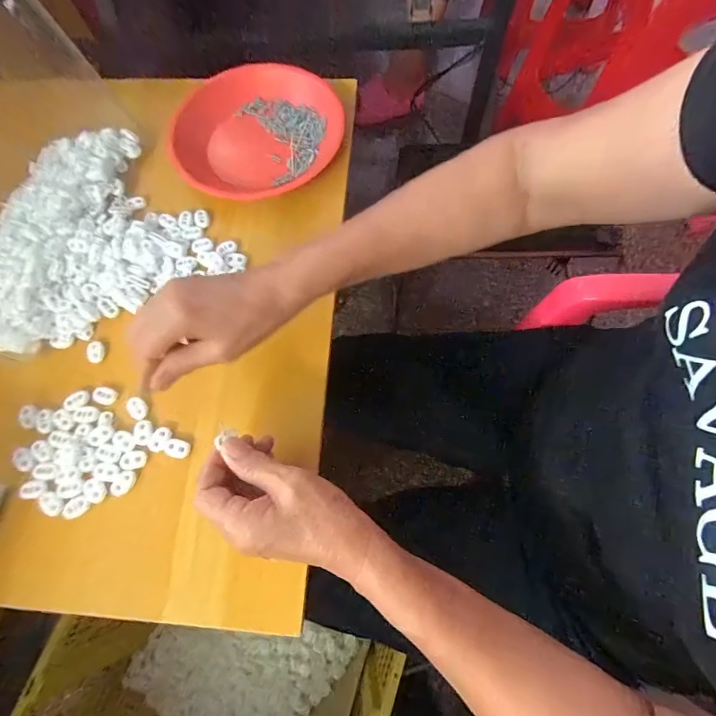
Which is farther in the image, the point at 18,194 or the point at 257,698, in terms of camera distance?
the point at 257,698

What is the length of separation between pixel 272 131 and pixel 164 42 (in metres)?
0.416

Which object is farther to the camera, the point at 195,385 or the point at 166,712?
the point at 166,712

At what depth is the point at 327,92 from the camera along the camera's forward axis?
0.455 metres

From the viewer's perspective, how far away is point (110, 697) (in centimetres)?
66.5

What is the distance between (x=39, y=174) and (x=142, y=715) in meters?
0.835

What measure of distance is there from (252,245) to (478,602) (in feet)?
1.231

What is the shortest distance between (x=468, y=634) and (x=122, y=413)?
331 millimetres

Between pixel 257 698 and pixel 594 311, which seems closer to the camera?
pixel 594 311

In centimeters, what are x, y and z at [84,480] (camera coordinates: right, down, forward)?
(-23.7, 10.6, 34.2)

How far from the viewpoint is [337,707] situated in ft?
2.077

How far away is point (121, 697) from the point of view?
67.3cm

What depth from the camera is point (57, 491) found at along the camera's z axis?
340 mm

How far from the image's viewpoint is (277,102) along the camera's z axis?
0.481 meters

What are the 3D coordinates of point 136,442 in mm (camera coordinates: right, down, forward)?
(-197, 75, 352)

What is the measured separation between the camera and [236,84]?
0.483m

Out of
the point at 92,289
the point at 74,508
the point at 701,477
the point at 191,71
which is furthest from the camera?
the point at 191,71

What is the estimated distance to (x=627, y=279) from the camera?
1.402 ft

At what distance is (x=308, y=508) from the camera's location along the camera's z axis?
258 millimetres

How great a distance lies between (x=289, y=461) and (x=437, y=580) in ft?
0.507

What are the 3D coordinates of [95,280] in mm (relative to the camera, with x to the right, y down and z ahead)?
(-266, -79, 400)

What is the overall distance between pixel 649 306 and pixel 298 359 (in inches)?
14.92

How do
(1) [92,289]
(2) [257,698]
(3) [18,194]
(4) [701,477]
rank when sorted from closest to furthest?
(4) [701,477]
(1) [92,289]
(3) [18,194]
(2) [257,698]
